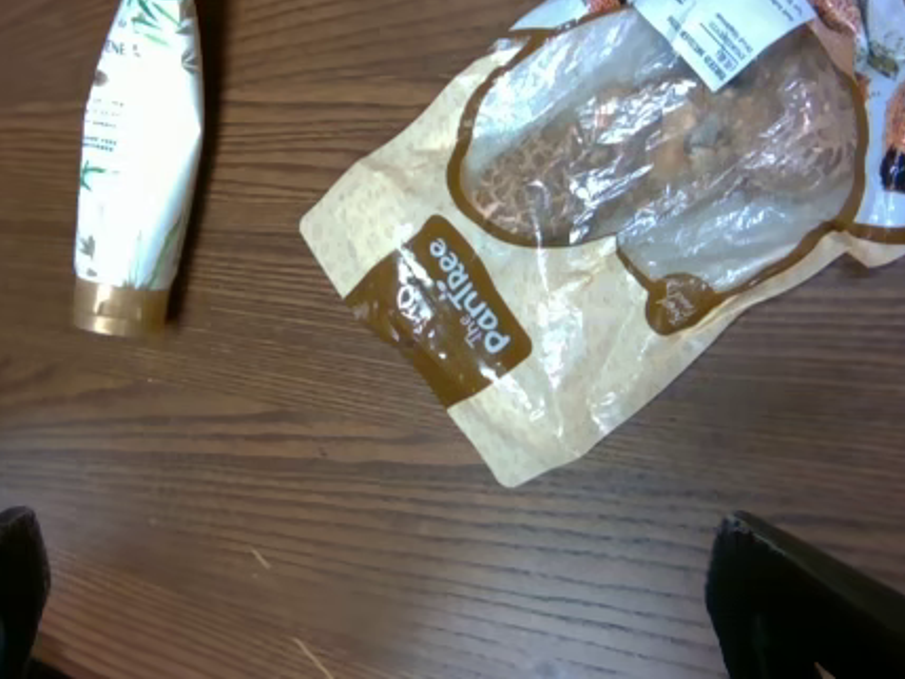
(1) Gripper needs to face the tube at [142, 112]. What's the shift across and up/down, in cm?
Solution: Translate 11.6 cm left and 1.4 cm up.
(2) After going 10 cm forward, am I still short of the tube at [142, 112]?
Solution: yes
